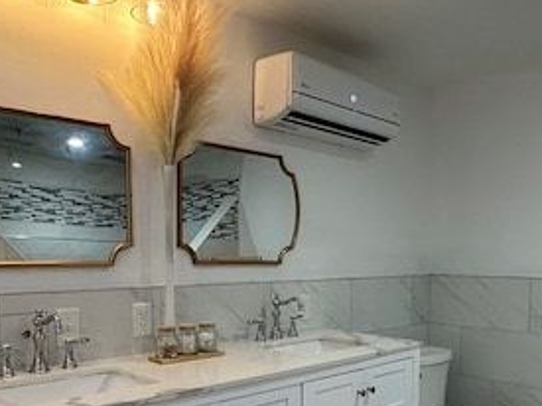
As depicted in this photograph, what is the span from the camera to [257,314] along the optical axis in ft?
7.40

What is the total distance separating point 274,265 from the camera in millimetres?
2363

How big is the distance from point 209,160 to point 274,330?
79 cm

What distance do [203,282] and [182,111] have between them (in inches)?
26.4

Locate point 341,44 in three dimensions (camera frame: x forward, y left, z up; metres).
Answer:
(2.64, -0.33, 0.72)

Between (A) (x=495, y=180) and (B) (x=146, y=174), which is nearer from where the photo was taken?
(B) (x=146, y=174)

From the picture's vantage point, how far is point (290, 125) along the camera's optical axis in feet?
7.87

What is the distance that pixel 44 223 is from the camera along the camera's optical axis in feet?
5.39

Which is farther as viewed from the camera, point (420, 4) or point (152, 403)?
point (420, 4)

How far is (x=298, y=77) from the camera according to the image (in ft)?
7.32

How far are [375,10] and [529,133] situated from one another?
3.92ft

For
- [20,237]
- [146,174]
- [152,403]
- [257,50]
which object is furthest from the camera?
[257,50]

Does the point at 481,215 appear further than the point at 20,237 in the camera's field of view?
Yes

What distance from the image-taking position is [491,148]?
3.05 metres

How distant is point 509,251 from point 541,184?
14.9 inches

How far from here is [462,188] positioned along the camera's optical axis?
124 inches

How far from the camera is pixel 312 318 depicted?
2.50 meters

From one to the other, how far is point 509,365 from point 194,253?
191cm

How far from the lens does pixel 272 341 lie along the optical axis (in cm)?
218

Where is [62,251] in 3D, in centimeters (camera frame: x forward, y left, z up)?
(167, 70, -17)

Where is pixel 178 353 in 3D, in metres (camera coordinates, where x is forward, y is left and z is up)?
(1.77, 0.34, -0.55)

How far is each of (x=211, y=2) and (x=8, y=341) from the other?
145 centimetres

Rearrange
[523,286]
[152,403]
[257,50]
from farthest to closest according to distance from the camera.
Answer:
[523,286], [257,50], [152,403]
